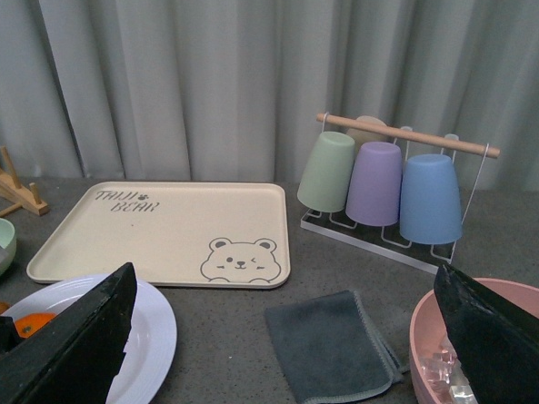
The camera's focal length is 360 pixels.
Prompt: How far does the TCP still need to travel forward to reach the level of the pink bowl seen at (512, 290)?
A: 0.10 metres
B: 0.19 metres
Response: B

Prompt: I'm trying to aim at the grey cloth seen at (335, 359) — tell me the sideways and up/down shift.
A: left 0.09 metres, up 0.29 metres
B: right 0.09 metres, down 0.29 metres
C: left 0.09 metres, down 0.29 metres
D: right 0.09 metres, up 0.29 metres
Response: B

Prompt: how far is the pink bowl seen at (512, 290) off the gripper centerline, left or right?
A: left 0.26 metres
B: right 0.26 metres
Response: B

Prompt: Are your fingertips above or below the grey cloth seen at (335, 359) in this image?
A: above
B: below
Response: A

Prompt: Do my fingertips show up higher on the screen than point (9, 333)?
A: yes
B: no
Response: A

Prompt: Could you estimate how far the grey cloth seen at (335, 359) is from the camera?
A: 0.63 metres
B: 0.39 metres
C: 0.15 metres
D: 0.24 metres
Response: B

